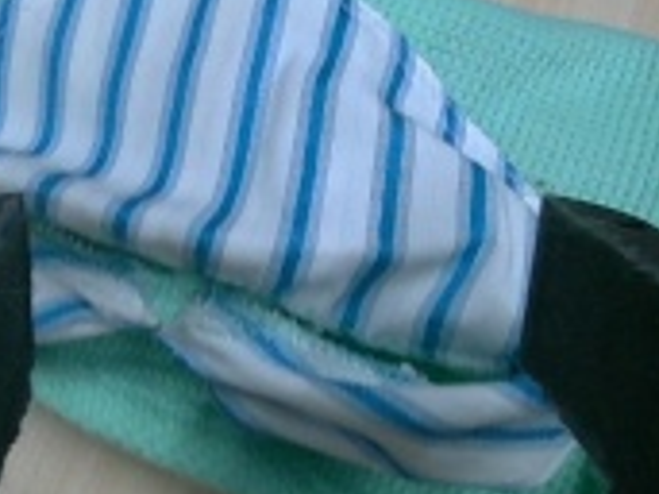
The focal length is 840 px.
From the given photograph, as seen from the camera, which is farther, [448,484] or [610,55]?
[610,55]

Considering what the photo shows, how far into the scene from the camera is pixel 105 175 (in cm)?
14.5

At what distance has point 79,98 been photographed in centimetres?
15.0

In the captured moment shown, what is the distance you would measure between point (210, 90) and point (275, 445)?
6.6cm

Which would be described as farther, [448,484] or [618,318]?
[448,484]

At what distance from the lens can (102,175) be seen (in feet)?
0.474

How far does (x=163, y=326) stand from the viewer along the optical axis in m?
0.143

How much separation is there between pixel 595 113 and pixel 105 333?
0.115 meters

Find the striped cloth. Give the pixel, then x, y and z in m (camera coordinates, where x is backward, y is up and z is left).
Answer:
(260,125), at (-0.146, 0.021, 0.013)

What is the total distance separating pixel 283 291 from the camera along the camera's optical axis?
0.138 metres

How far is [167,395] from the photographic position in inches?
6.09

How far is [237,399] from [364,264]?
0.031m

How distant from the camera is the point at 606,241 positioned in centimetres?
9.2

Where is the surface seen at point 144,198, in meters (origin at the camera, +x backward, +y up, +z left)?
(-0.141, 0.008, 0.032)

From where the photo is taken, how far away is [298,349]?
142mm

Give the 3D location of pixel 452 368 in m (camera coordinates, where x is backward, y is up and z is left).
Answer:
(-0.145, -0.020, -0.020)

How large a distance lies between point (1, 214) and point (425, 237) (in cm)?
7.1

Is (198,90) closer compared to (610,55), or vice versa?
(198,90)
